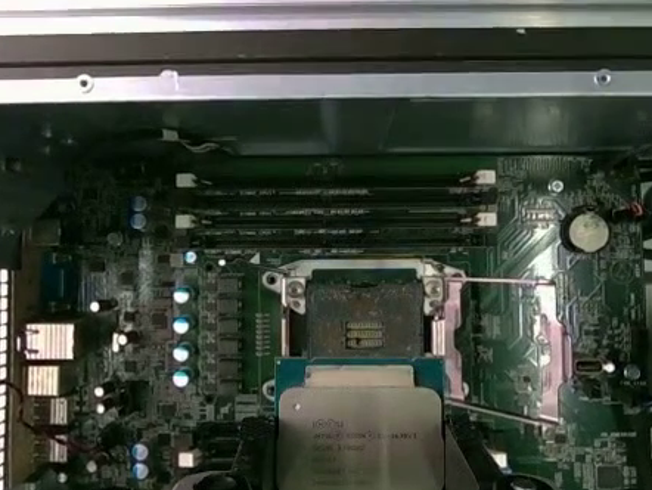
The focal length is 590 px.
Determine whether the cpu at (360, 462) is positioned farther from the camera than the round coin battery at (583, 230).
No
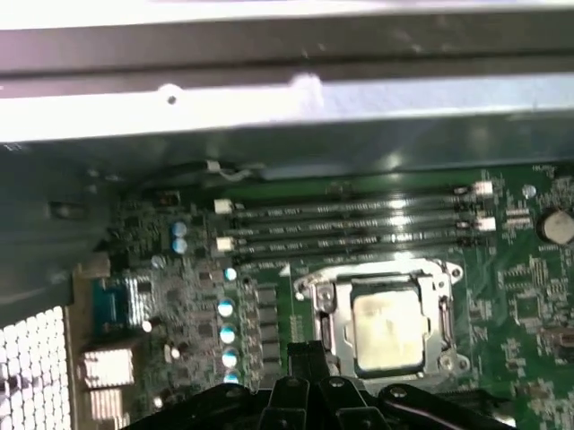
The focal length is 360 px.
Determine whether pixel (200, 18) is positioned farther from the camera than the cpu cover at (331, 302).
No
